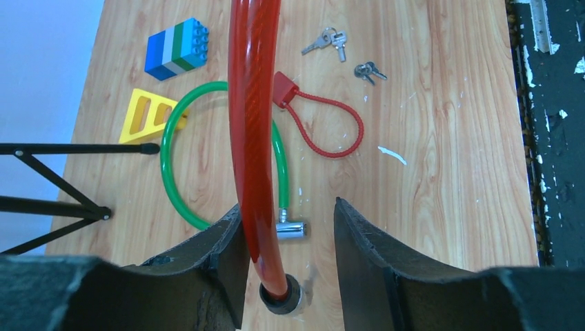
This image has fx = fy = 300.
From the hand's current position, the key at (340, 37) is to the right.
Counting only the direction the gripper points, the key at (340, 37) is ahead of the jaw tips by 26.7 centimeters.
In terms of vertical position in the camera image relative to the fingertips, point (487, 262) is further down.
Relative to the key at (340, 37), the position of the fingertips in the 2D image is lower.
